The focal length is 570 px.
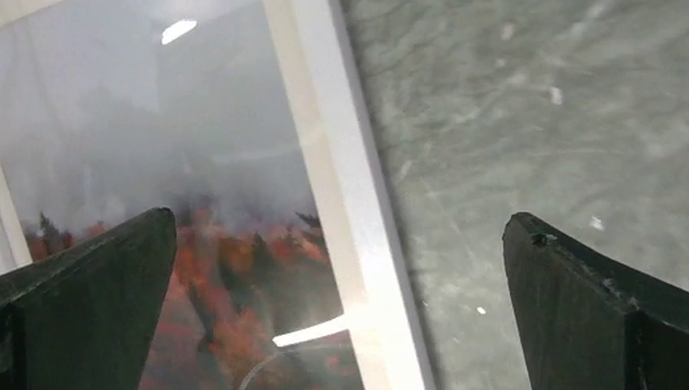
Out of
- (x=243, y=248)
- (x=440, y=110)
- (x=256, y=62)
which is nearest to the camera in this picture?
(x=440, y=110)

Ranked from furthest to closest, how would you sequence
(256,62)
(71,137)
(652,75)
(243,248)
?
(71,137) → (243,248) → (256,62) → (652,75)

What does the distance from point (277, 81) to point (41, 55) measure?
0.189m

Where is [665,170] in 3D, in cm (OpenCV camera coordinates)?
(15.2, -1.2, 26.4)

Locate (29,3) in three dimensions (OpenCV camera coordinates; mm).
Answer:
(-218, -133, 390)

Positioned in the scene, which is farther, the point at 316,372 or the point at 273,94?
the point at 316,372

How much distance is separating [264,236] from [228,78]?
0.329 feet

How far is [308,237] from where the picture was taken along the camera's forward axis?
0.351 m

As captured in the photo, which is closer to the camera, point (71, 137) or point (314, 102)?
point (314, 102)

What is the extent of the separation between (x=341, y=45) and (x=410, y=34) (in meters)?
0.038

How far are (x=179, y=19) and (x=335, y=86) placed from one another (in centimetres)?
11.2

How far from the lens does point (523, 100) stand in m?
0.281

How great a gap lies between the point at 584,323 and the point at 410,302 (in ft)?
0.798

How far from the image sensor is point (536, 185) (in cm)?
29.0

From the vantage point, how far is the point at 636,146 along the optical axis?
0.874 ft

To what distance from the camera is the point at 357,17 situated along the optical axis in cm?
30.3

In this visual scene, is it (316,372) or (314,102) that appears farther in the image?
(316,372)

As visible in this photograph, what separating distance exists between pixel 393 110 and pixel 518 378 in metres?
0.165

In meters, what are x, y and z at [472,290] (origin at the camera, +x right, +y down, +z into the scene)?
(0.071, 0.052, 0.320)

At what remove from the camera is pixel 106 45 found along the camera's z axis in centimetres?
37.3

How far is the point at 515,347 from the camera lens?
319 millimetres

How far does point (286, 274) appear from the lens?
36.5 cm

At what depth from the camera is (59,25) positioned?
0.384 meters
